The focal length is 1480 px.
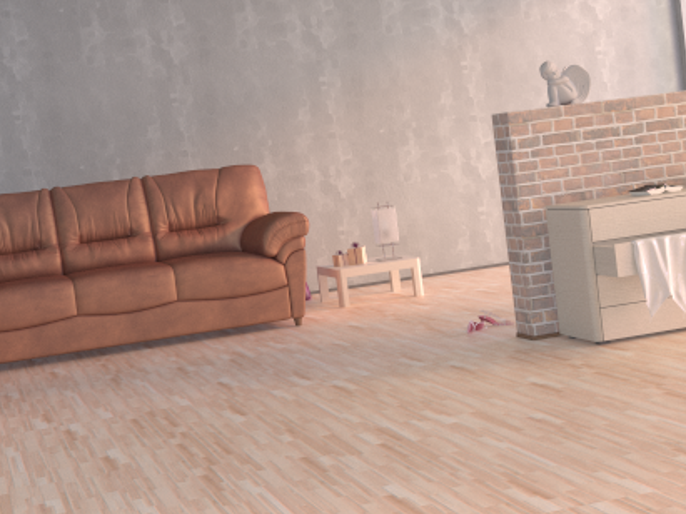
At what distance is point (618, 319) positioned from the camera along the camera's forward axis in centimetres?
644

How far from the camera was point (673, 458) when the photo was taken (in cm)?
423

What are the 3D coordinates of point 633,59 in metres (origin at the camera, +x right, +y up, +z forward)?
(2.14, 1.46, 10.89)

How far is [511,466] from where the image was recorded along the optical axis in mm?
4370

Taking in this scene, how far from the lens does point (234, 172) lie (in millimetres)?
9179

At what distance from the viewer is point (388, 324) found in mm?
8090

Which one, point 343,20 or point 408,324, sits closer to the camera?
point 408,324

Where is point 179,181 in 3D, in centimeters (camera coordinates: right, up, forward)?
(-101, 47, 909)

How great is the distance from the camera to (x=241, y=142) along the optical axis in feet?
33.3

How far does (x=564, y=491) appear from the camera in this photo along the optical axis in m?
4.00

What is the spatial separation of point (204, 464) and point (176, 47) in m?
5.52

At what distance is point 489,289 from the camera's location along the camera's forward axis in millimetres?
9211

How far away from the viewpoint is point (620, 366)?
5852mm

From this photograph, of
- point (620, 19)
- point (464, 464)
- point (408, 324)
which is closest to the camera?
point (464, 464)

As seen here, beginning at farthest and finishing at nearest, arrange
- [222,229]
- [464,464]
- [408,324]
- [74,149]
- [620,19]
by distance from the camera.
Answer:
[620,19] → [74,149] → [222,229] → [408,324] → [464,464]

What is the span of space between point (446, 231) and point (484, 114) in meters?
0.89

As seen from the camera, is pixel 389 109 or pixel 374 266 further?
pixel 389 109

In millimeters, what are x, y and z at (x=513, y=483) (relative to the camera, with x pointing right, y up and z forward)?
(477, -633, 4163)

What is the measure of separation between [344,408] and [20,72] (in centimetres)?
492

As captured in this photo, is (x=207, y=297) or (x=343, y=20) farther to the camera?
(x=343, y=20)

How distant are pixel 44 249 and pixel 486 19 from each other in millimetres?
3723

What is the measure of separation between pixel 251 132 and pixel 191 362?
9.83 feet

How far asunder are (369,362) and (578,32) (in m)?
4.81
